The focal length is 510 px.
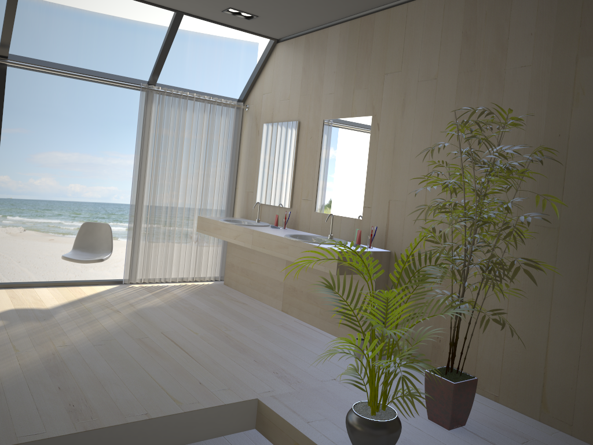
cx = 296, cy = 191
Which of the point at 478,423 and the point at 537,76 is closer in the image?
the point at 478,423

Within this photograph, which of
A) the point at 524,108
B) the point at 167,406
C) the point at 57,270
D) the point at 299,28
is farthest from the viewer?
the point at 57,270

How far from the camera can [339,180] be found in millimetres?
4545

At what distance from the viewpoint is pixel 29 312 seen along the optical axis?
4.09m

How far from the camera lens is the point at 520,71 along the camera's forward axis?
10.5ft

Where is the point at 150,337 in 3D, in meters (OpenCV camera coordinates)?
(-1.07, 1.07, 3.76)

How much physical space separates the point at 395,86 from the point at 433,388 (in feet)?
7.53

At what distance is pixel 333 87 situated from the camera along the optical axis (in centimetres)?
470

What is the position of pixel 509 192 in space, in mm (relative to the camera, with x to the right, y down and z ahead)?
(1327, 2, 3196)

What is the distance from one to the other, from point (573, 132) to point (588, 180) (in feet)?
0.94

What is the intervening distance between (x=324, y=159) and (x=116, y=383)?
2.63 meters

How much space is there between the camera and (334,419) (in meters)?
2.72

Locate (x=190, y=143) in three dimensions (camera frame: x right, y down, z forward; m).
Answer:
(-1.16, -0.53, 5.59)

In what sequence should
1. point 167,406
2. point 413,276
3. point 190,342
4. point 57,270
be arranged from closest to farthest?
point 413,276 → point 167,406 → point 190,342 → point 57,270

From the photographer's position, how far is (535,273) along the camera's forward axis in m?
3.02

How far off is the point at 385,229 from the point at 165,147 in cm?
265

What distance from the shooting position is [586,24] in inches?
113

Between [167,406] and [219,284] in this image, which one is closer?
[167,406]

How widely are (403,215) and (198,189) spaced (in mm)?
2652

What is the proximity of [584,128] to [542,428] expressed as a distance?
1.68m

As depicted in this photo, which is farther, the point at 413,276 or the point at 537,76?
the point at 537,76

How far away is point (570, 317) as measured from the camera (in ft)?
9.32

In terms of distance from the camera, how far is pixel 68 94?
14320 mm
